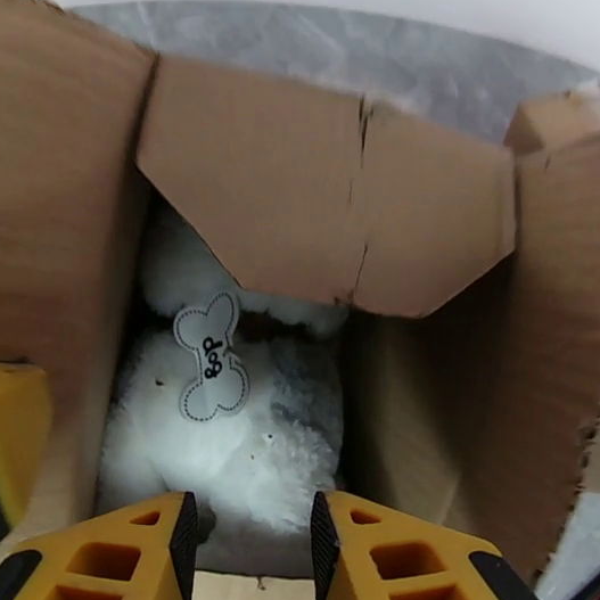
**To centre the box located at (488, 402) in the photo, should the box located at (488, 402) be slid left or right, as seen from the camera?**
Left.

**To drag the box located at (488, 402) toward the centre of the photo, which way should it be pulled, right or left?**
Left.

